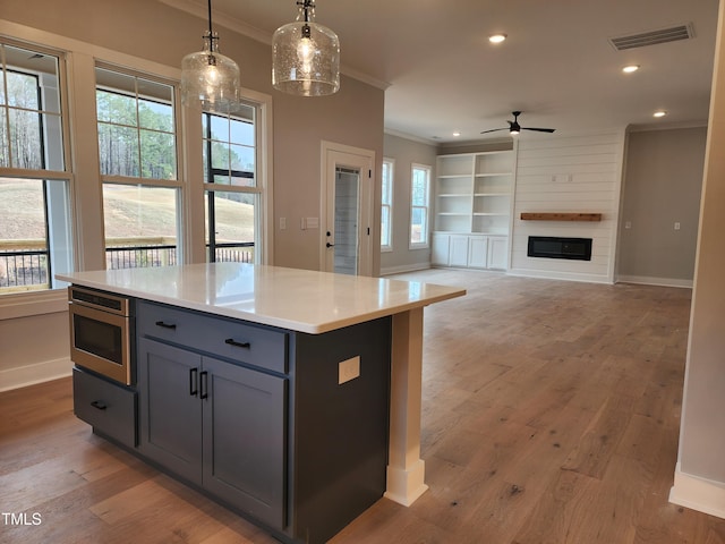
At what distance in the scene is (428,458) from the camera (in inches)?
92.4

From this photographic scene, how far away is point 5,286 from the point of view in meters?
3.10

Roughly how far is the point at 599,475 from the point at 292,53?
2.40m

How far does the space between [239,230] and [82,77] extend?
1723mm

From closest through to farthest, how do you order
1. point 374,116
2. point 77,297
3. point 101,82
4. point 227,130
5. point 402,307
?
point 402,307
point 77,297
point 101,82
point 227,130
point 374,116

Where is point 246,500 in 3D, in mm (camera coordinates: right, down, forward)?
(-428, 841, 1719)

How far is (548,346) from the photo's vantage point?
14.5ft

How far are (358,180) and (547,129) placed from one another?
412 centimetres

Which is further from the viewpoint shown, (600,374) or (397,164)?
(397,164)

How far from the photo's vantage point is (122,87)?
11.4 ft

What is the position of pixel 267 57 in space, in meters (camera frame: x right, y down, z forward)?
(-0.88, -2.00, 4.34)

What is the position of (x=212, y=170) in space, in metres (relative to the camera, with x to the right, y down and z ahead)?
(-1.32, -0.89, 4.11)

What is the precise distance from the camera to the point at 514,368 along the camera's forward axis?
148 inches

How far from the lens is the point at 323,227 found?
5.19 m

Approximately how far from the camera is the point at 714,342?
1875mm

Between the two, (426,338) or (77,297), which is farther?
(426,338)

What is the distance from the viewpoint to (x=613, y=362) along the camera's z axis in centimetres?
398

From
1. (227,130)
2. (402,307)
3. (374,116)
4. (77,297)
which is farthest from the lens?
(374,116)

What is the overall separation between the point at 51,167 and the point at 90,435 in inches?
73.2

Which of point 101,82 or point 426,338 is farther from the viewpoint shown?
point 426,338

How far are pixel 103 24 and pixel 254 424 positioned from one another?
3122 millimetres

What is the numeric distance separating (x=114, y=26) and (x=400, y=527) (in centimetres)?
365

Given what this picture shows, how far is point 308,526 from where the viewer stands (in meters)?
1.64
